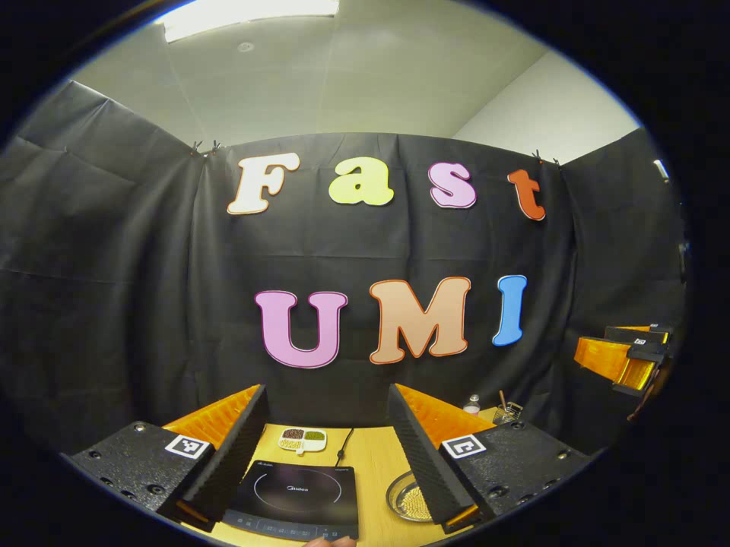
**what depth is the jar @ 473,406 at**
612 millimetres.

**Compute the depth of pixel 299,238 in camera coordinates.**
785 millimetres.

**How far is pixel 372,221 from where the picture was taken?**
800 millimetres.

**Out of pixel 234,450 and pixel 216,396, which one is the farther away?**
Pixel 216,396.

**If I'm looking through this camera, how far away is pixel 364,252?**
778 millimetres.

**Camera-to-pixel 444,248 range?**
776 millimetres.

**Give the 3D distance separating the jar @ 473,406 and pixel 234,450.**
790 millimetres.

